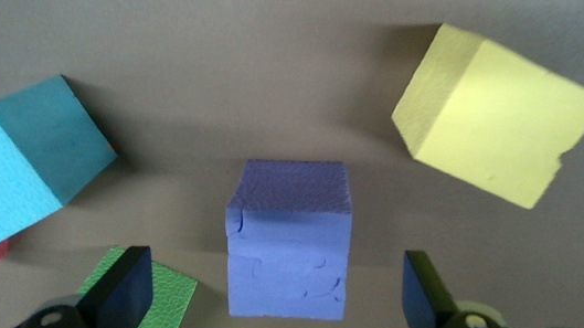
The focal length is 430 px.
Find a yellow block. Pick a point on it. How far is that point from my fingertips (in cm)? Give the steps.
Where the fingertips would meet: pixel (278, 272), depth ≈ 16.4 cm
Yellow block: pixel (481, 114), depth ≈ 18.4 cm
Forward = object depth − fingertip depth = 18.4 − 16.4 = 2.0 cm
Right of the fingertips ≈ 8.7 cm
Down from the fingertips ≈ -6.1 cm
Total distance = √(forward² + right² + down²) = √(2.0² + 8.7² + (-6.1)²) = 10.8 cm
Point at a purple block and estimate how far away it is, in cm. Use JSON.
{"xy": [287, 213], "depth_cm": 20.2}
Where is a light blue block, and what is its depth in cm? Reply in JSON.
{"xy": [25, 149], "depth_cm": 19.8}
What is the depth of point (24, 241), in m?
0.281
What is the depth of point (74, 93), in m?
0.249
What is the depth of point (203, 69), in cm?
24.2
